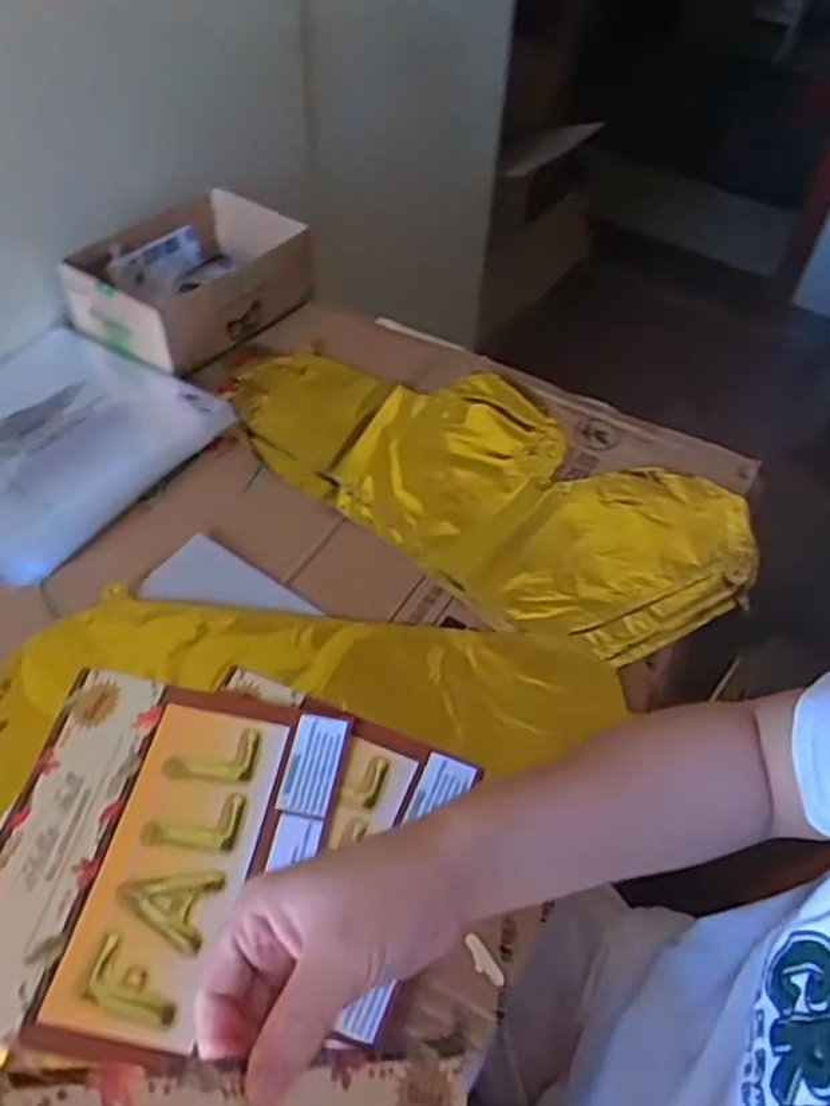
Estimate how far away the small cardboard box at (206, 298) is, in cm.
76.1
